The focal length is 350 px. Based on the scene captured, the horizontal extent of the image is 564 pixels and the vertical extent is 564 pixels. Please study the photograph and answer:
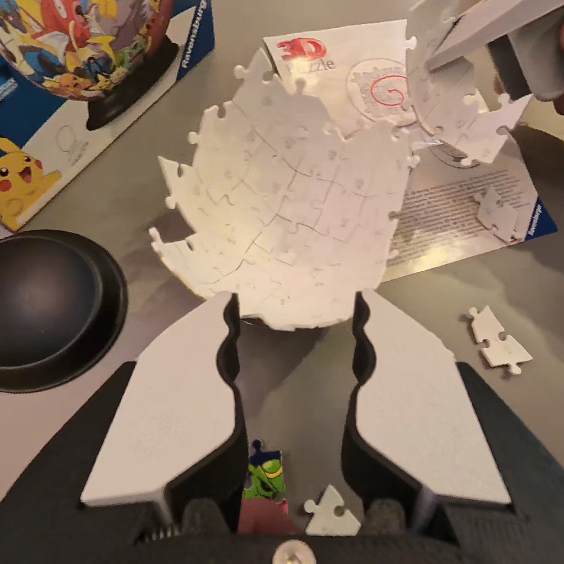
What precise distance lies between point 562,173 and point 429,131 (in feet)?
0.443

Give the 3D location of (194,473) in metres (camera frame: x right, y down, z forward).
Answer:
(-0.016, 0.036, 0.062)

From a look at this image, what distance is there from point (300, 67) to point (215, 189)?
15.0cm

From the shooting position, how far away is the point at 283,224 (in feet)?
0.639

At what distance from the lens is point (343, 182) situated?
0.193m

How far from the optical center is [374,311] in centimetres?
10.9

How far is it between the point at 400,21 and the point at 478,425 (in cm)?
34.7

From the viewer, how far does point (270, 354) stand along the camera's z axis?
0.635 ft

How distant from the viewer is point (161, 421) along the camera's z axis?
73 mm

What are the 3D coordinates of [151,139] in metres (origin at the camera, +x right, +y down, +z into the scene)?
(-0.084, -0.090, 0.245)

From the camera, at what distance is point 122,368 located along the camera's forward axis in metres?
0.089

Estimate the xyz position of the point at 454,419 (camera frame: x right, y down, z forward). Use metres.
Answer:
(0.037, 0.030, 0.070)

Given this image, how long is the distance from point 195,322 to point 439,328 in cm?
15.9

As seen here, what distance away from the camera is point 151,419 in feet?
0.241

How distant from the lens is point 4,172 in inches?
7.40

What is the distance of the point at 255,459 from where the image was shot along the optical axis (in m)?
0.168

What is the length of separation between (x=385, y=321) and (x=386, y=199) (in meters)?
0.097
